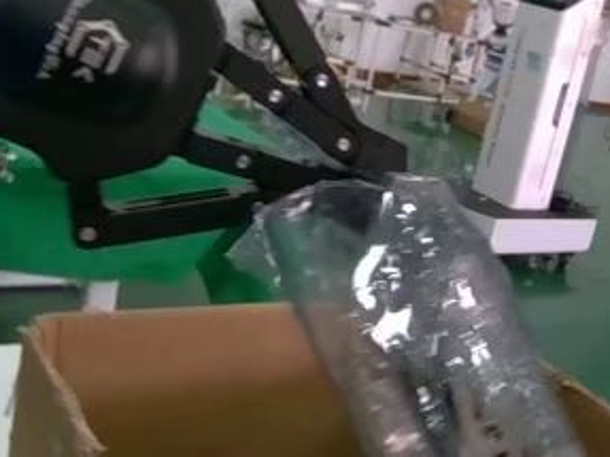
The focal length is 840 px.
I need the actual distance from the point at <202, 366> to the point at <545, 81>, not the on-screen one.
2.73m
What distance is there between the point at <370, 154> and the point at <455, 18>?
5.98m
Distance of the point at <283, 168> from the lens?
0.28m
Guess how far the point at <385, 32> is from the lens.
6.45m
